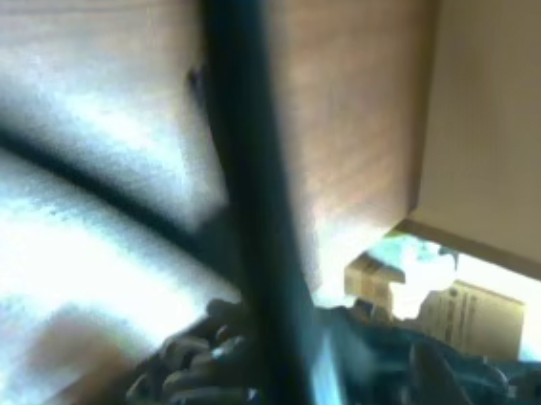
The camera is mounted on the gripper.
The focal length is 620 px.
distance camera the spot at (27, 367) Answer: 19.4 in
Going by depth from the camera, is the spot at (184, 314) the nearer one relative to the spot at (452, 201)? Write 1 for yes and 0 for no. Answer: 1
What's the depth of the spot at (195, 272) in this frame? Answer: 24.0 in
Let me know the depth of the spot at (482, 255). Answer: 38.7 in
